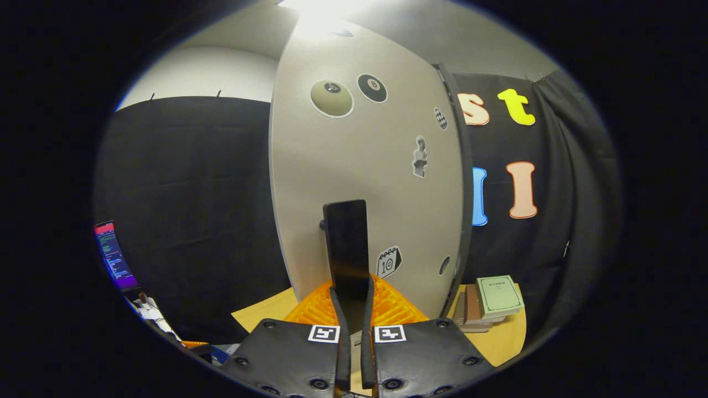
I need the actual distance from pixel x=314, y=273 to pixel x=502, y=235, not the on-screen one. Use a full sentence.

Between pixel x=314, y=273 and pixel x=502, y=235, the distance is 91.7 cm.

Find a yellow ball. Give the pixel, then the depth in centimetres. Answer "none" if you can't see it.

none

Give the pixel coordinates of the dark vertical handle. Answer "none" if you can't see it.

x=346, y=249

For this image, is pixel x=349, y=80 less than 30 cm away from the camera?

Yes.

